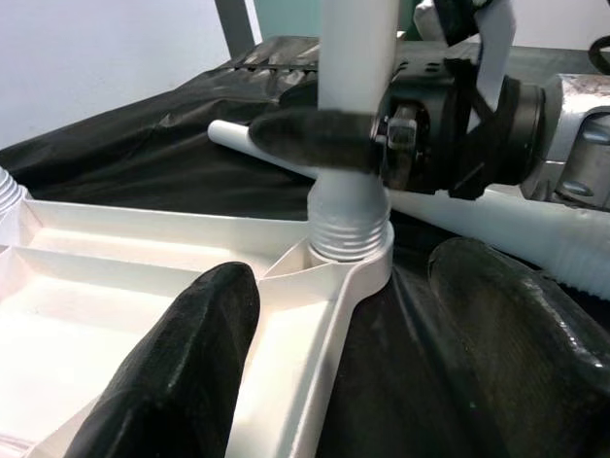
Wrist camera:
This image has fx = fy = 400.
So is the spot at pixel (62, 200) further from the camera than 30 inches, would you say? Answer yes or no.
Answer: No
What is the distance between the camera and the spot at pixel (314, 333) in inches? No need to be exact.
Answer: Looks like 7 inches.
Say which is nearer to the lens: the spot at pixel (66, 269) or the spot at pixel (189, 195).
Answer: Going with the spot at pixel (66, 269).
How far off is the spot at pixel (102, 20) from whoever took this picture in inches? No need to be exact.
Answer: Close to 21 inches.
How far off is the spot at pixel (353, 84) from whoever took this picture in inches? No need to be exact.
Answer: About 6 inches from the camera.
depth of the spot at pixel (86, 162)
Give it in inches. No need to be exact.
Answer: 15 inches.
